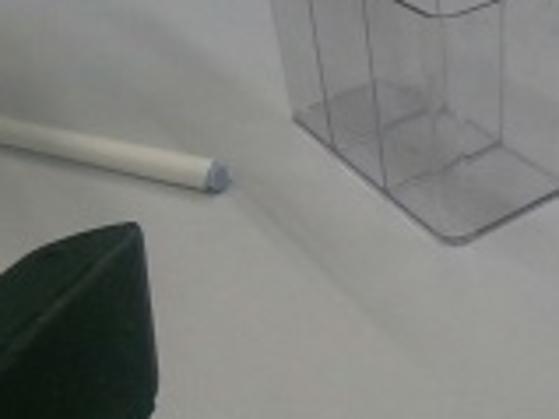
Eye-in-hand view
Comparing how far the organiser at (430,36) and the stick at (93,153) are from the camera, the nearer is the organiser.
